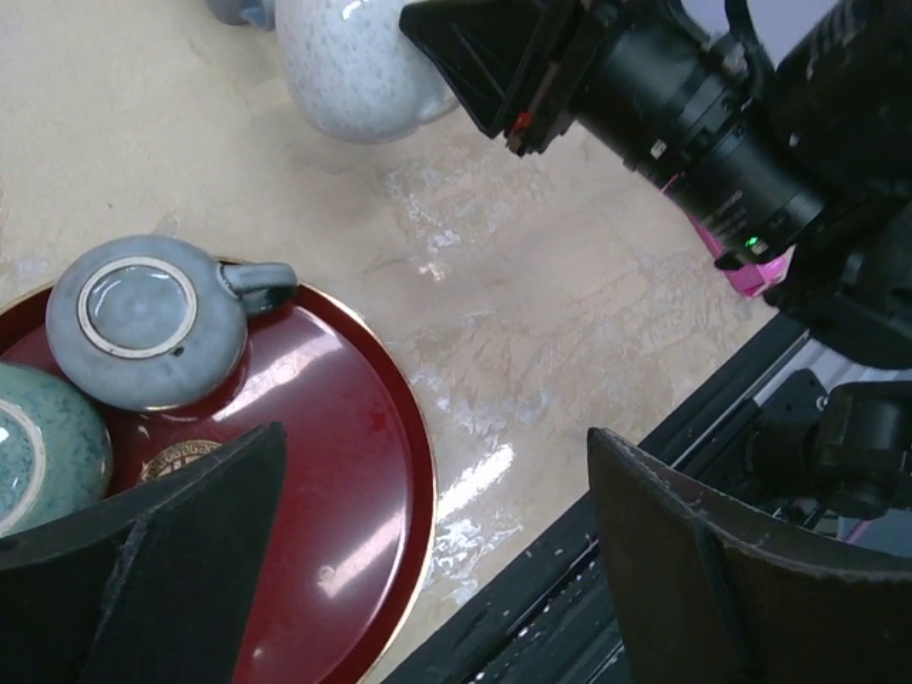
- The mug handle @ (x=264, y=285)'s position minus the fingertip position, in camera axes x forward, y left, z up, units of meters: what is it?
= [0.171, 0.108, 0.059]
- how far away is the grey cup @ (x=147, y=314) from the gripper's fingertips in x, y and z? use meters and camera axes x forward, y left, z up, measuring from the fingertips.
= [0.129, 0.152, 0.041]
